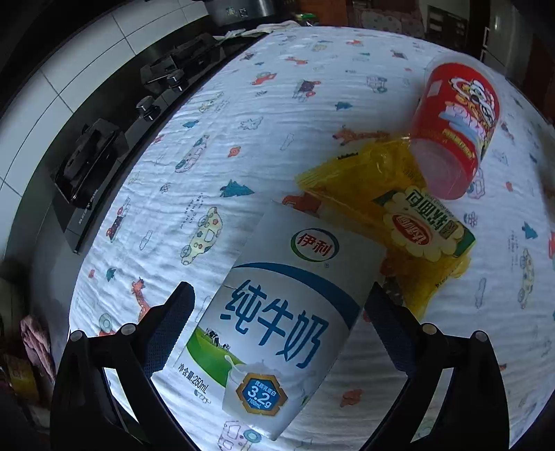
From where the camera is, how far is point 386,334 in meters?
0.079

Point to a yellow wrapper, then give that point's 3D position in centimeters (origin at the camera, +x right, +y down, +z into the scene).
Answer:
(381, 194), at (5.0, -1.4, 9.6)

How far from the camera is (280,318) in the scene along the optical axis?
86 millimetres

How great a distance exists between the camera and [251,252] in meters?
0.101

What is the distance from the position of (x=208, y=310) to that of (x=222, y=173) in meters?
0.130

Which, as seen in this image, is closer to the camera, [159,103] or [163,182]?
[163,182]

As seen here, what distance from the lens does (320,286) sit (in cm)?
8.8

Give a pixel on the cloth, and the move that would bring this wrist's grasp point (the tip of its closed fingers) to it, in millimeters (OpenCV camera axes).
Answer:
(242, 122), offset (-40, -147, 86)

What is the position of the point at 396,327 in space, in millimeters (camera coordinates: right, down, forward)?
(49, 43, 72)

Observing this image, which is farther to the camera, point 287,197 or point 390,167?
point 287,197

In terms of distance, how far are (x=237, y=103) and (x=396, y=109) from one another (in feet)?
0.626

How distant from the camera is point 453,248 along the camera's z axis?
0.065 m

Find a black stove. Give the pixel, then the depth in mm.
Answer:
(104,155), 334 mm

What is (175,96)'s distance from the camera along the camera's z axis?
0.359m

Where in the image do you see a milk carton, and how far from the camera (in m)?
[278, 312], 0.087 m

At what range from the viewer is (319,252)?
94 millimetres

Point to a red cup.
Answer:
(454, 128)

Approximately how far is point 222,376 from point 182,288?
0.163ft

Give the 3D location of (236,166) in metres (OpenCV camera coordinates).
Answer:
(-0.039, -0.052, 0.187)

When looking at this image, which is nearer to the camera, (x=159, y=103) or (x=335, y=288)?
(x=335, y=288)

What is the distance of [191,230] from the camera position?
167 mm

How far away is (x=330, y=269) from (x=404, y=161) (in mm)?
71
